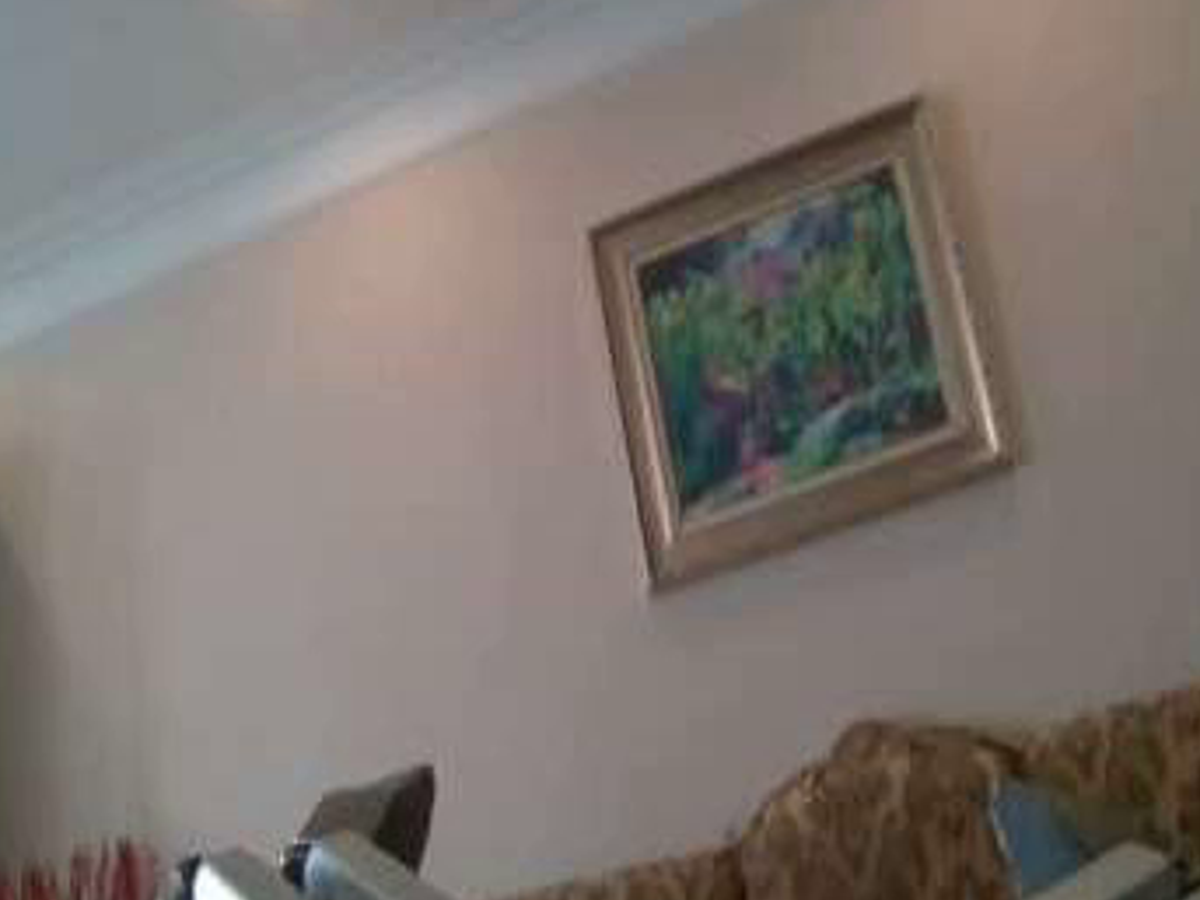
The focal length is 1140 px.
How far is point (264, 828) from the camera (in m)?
2.560
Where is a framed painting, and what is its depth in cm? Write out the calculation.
Pixel: (799, 337)
Endpoints: (620, 399), (969, 283)
Size in the image = √((969 − 620)² + (399 − 283)²) = 368 px
Real size ≈ 79.1 cm
Distance = focal length × real size / size in the image = 1140 × 79.1 / 368 = 245.0 cm
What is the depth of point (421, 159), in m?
2.851
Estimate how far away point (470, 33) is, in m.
2.804
